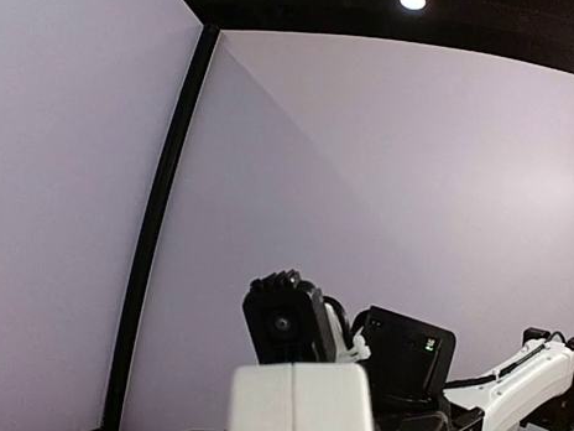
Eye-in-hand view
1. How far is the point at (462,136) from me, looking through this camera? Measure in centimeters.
About 72.2 centimeters.
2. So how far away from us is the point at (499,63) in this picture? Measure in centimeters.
About 71.5 centimeters.
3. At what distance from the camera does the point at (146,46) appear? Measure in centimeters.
About 75.2 centimeters.
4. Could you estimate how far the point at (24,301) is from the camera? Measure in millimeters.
About 592 millimeters.
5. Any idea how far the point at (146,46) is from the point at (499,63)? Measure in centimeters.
About 68.8 centimeters.
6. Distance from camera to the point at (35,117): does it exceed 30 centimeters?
Yes.
